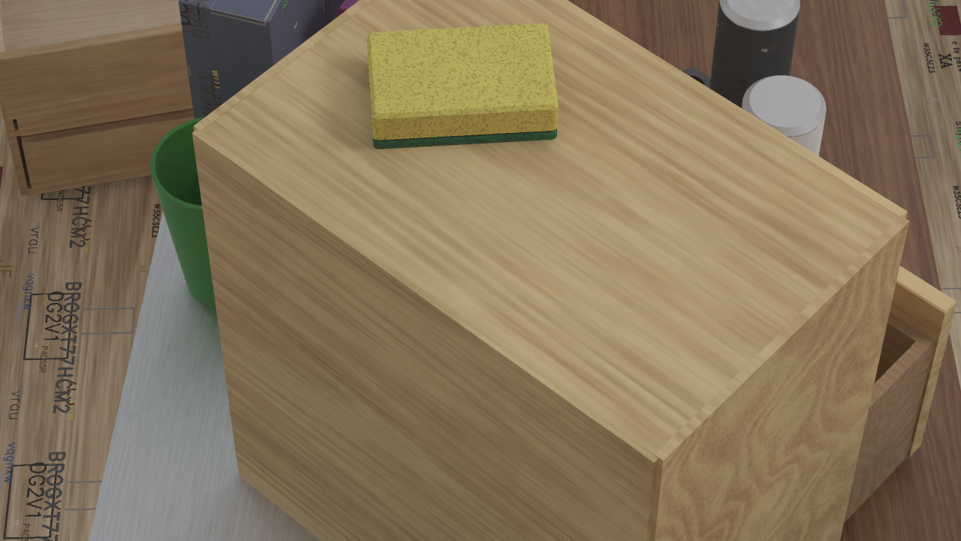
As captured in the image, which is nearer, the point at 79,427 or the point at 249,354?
the point at 249,354

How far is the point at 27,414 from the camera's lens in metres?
2.546

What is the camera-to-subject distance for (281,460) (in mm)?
1430

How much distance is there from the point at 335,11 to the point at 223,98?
0.114 metres

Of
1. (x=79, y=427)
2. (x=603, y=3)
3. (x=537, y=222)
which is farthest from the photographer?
(x=79, y=427)

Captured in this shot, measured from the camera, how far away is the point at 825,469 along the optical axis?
1335mm

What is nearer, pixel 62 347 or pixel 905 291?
pixel 905 291

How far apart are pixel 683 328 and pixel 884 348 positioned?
0.981ft

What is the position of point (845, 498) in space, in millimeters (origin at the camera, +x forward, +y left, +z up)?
(1400, -214, -133)

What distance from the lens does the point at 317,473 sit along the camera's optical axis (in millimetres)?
1404

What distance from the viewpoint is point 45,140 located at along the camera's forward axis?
2.665 meters

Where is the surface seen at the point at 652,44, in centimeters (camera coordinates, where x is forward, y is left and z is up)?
(173.2, -12.4, 16.3)

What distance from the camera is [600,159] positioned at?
1236 mm

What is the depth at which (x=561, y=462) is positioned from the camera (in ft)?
3.876

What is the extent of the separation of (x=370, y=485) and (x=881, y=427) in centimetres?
30.6

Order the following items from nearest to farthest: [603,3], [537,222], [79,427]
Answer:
[537,222] < [603,3] < [79,427]

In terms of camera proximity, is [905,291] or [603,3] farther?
[603,3]

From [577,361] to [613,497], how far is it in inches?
2.77

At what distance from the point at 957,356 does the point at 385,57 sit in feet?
4.855

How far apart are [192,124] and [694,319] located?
1.553 feet

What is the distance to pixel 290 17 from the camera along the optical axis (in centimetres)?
149.5

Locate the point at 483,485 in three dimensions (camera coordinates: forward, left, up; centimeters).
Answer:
(125.8, -0.2, -11.3)

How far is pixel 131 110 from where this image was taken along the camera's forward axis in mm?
2659
